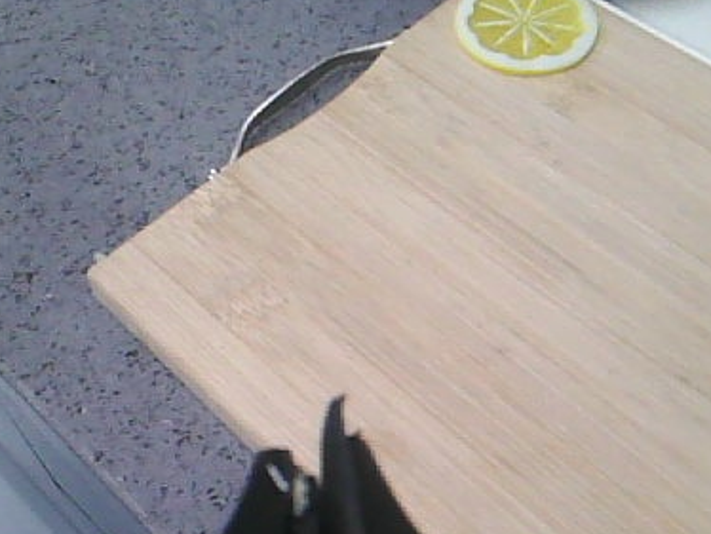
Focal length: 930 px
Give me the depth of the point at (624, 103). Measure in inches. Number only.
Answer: 14.8
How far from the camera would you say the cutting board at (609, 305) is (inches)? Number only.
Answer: 12.7
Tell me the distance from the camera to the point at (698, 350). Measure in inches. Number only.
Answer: 12.3
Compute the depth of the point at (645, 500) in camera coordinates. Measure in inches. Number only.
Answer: 11.2
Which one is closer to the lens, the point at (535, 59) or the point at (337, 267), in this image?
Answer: point at (337, 267)
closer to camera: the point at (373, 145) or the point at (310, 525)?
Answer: point at (310, 525)
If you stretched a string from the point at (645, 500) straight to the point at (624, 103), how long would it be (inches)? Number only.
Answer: 6.4
